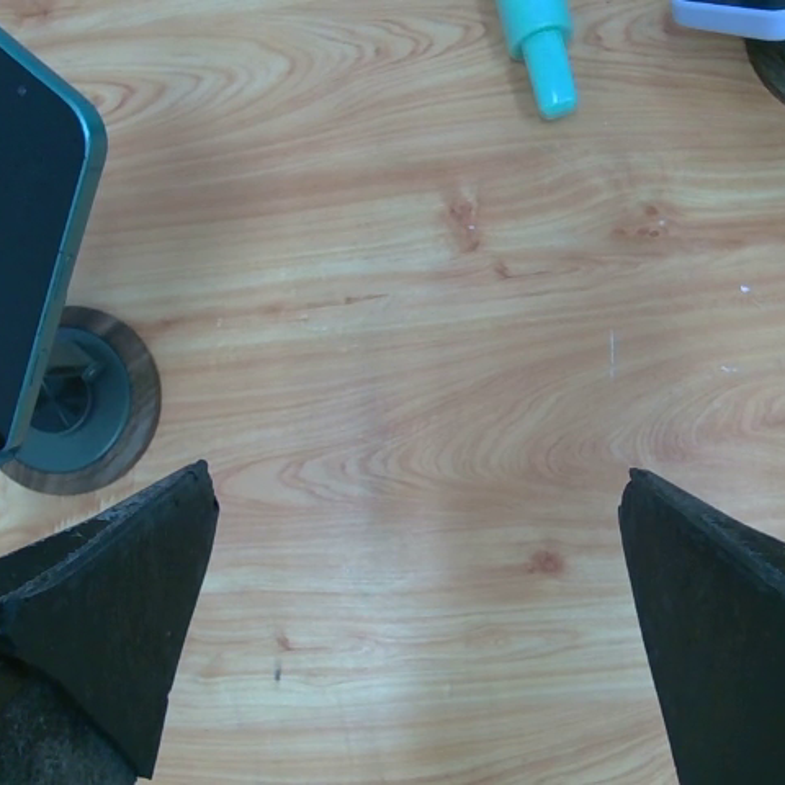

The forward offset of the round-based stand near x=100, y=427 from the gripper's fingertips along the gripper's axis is 0.122m.
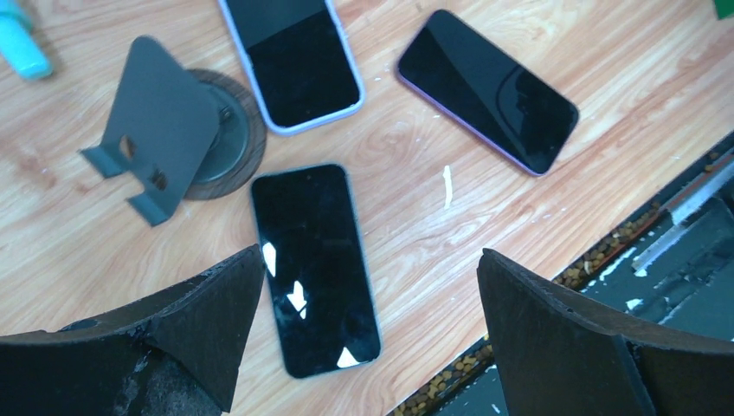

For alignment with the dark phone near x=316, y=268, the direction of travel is left.
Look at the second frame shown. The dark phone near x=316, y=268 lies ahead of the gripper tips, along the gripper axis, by 0.056m.
